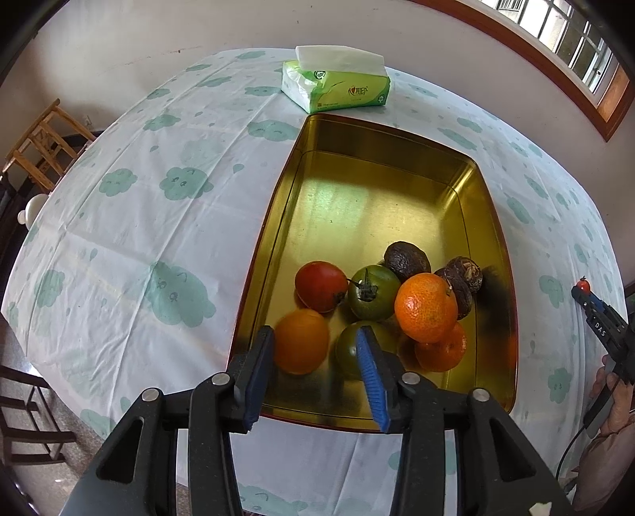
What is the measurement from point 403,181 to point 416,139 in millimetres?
48

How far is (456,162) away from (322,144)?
0.140m

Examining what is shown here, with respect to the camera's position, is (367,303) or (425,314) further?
(367,303)

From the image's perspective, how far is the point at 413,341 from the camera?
0.162m

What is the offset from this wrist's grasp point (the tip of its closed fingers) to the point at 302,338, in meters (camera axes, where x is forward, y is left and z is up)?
(-0.003, 0.007, -0.002)

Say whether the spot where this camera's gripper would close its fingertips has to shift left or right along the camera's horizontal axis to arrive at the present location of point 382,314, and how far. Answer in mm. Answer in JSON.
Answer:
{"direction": "right", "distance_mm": 41}

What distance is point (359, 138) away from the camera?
21.0 cm

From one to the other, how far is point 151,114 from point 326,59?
0.935 ft

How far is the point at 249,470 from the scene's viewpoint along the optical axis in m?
0.117

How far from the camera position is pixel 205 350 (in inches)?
5.83

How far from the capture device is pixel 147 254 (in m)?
0.172

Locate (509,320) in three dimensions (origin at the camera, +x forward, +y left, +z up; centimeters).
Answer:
(12.9, -13.6, -3.6)

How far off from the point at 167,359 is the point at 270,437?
89mm

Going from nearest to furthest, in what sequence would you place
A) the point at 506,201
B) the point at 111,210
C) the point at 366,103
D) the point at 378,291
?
the point at 378,291 → the point at 111,210 → the point at 506,201 → the point at 366,103

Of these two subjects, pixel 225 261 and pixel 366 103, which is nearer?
pixel 225 261

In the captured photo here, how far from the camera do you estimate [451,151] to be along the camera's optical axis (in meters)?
0.195

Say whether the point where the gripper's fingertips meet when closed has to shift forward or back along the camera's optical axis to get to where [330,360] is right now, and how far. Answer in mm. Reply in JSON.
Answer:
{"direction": "forward", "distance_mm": 23}

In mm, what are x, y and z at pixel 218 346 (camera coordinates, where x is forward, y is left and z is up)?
(151, 66, -52)

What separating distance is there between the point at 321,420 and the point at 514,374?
0.131 m

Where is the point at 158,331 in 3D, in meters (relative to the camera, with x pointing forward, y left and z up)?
(0.148, 0.115, -0.045)

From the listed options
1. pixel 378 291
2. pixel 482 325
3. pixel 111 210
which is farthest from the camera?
pixel 111 210

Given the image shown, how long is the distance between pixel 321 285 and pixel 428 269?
0.081 meters

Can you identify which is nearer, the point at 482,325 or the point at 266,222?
the point at 266,222

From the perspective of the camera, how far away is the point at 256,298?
0.141 meters

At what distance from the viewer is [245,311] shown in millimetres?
118

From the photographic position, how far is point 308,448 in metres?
0.128

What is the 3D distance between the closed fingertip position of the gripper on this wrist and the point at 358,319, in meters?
0.047
